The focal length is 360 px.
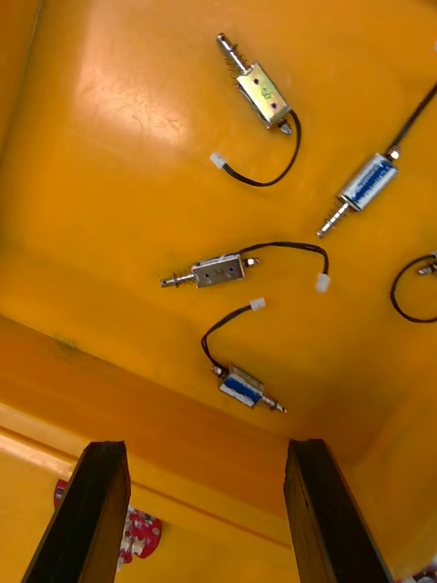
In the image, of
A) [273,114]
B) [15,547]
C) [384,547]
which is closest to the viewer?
[273,114]

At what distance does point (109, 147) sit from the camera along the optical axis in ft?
0.682

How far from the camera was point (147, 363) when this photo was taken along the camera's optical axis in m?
0.248

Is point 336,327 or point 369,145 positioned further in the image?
point 336,327

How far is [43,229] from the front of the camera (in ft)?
0.736

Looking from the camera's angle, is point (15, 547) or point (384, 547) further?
point (15, 547)

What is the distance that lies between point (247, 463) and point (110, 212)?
0.178 meters

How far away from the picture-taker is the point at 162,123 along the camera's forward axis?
0.203 m

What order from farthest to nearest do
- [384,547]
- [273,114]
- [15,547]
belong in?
1. [15,547]
2. [384,547]
3. [273,114]

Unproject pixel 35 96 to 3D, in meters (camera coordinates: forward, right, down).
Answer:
(0.202, -0.100, -0.106)

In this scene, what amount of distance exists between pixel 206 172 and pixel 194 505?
0.622ft

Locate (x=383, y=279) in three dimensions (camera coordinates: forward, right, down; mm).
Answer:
(221, 108, -2)

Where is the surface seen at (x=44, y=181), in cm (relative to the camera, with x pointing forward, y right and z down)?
(21.6, -10.1, -6.1)

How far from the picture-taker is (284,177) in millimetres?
208

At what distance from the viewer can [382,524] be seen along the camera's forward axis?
0.715 feet

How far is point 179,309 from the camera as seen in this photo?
23.5 centimetres

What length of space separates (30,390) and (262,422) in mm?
155

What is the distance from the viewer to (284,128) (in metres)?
0.198

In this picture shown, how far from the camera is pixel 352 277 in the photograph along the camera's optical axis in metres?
0.222

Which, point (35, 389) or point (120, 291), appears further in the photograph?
point (120, 291)

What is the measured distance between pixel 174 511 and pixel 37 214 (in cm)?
19.4

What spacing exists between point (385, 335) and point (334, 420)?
7.1 cm

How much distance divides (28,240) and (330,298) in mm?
195
